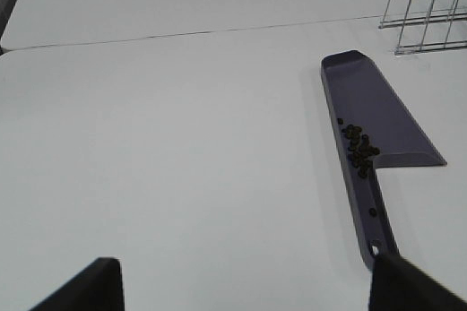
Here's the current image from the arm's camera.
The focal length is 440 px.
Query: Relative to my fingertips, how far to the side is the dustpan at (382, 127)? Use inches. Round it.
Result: Probably 6 inches right.
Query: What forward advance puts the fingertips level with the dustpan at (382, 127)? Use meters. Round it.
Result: About 0.38 meters, forward only.
